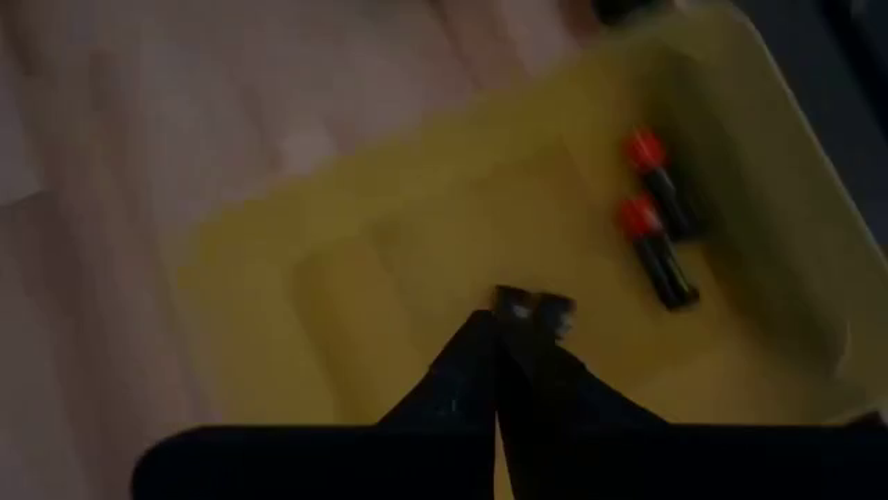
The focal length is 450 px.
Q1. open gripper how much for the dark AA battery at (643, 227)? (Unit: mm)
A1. 12 mm

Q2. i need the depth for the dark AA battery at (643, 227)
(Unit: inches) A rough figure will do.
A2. 7 in

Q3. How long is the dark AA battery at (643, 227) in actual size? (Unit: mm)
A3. 45 mm

